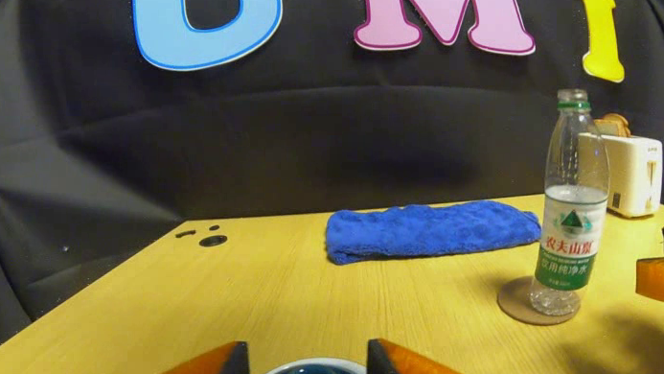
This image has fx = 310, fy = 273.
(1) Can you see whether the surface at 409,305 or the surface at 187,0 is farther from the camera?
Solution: The surface at 187,0.
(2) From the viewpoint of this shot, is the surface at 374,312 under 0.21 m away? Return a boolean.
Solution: False
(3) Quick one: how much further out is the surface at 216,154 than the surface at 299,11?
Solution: 0.105 m.
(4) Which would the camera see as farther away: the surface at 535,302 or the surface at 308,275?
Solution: The surface at 308,275.
